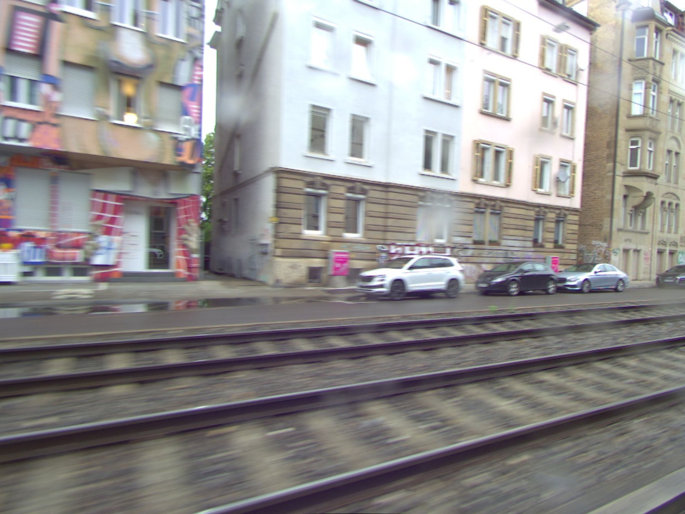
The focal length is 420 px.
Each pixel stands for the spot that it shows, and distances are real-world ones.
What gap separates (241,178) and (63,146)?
8.26m

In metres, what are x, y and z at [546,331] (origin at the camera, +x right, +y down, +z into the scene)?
(4.00, 1.40, 8.08)

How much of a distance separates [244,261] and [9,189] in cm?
902

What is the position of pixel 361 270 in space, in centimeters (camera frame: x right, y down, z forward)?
(70, 46, 1536)

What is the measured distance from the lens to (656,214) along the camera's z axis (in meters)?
30.8

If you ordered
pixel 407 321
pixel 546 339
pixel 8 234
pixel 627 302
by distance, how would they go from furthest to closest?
pixel 8 234 > pixel 627 302 > pixel 407 321 > pixel 546 339

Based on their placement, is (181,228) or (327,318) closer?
(327,318)

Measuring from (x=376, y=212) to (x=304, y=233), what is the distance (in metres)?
3.59

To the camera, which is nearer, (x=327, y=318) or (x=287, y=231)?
(x=327, y=318)

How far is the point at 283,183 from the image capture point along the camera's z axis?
1668cm

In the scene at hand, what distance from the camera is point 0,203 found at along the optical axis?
14404 mm

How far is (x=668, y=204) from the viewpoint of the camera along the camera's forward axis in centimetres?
3096

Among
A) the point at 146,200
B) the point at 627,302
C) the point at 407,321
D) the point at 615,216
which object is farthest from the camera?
the point at 615,216

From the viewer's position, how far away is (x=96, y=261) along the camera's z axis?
620 inches

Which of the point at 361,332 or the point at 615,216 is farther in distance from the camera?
the point at 615,216

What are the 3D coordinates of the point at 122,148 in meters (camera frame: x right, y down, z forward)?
(-7.69, -3.65, 15.10)

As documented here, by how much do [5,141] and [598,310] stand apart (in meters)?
18.3

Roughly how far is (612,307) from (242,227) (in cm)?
1590

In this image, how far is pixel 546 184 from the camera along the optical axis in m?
24.2

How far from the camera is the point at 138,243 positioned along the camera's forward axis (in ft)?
56.3

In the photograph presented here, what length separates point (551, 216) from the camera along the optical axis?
2461 cm

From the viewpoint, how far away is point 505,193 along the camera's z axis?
22446mm

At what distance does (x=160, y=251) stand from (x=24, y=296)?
8.06 m
